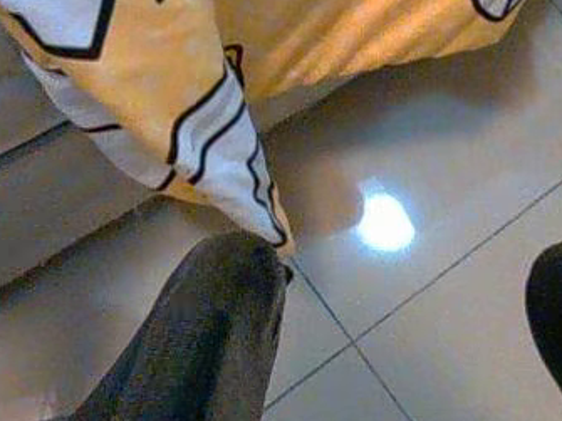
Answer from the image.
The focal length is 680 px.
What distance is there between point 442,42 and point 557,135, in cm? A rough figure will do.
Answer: 35 centimeters
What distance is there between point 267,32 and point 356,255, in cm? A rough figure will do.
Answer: 33 centimeters
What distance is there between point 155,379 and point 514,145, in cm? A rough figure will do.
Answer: 83 centimeters
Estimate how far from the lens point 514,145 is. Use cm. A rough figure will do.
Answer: 83 centimeters
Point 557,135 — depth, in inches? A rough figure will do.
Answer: 33 inches
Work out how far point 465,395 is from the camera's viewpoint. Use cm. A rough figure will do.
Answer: 74 centimeters
